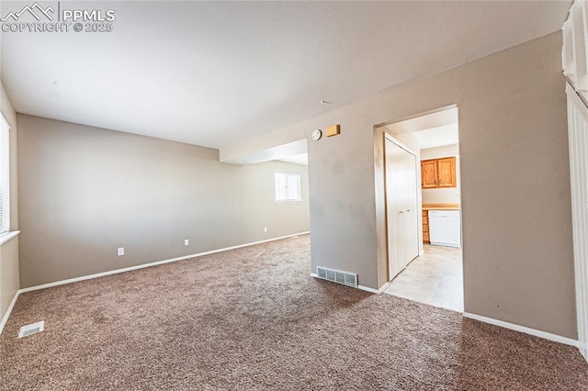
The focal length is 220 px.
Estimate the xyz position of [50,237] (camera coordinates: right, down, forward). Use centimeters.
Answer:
(-352, 60, 324)

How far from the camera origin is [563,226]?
1681 millimetres

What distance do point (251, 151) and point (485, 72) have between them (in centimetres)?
355

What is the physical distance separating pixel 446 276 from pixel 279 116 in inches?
131

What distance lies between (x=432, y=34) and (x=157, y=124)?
3.75m

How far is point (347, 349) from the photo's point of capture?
1.70 metres

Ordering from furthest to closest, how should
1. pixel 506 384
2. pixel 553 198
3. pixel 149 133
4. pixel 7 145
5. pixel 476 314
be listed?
pixel 149 133 → pixel 7 145 → pixel 476 314 → pixel 553 198 → pixel 506 384

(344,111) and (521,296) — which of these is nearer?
(521,296)

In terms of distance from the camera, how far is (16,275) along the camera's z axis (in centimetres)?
283

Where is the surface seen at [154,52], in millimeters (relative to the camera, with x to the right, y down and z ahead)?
(-1153, -1184, 1857)

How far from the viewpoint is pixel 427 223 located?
17.9 ft

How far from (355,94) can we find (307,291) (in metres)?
2.47

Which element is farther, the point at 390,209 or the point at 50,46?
the point at 390,209

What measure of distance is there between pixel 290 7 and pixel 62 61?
2041mm

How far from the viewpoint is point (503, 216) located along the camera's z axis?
6.33ft

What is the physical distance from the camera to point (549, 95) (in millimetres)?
1729

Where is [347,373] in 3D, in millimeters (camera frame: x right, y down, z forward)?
(351, 1162, 1465)

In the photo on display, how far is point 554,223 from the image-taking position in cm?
171

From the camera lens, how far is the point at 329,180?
316 cm

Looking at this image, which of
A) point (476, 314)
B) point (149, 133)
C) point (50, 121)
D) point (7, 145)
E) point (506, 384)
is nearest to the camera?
point (506, 384)

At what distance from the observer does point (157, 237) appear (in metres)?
4.31

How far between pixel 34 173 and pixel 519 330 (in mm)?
5804

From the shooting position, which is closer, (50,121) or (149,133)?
(50,121)
